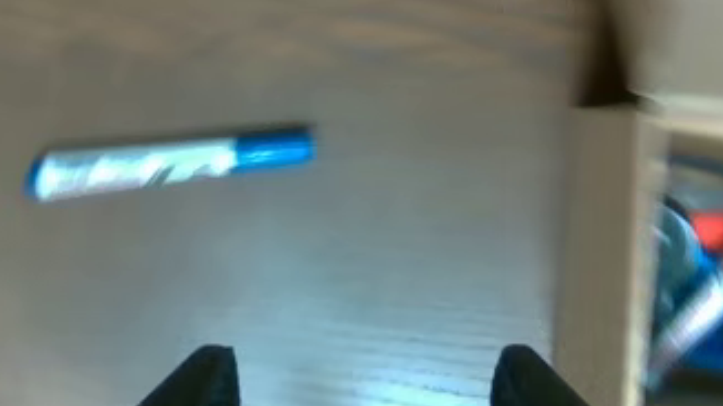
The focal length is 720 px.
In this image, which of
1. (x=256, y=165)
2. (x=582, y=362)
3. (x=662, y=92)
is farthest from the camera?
(x=256, y=165)

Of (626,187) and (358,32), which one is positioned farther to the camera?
(358,32)

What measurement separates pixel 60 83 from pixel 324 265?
0.16 metres

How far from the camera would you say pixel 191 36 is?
35.1cm

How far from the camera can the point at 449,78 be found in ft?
1.15

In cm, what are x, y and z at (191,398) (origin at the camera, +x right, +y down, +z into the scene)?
(-1.8, 2.1, 7.9)

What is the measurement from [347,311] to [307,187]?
6.5 centimetres

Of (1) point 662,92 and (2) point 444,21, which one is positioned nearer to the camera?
(1) point 662,92

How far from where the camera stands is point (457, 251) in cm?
36.2

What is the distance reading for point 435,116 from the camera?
0.35 metres

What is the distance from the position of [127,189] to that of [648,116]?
246 millimetres

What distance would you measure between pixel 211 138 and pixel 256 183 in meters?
0.03

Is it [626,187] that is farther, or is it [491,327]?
[491,327]

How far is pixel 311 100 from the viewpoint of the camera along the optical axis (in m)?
0.35

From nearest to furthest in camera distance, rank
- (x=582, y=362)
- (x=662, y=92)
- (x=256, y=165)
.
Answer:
(x=662, y=92)
(x=582, y=362)
(x=256, y=165)

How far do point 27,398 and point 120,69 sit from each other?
0.17 metres

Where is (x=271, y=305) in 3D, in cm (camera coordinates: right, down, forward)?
(-4.5, 5.0, 36.8)

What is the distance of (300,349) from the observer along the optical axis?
0.37m

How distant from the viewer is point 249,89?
13.92 inches

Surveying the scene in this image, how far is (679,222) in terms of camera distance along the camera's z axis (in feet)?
1.11

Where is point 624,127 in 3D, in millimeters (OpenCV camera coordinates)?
(97, -28, 265)

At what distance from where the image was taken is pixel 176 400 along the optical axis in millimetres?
78

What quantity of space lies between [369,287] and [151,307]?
11.0cm
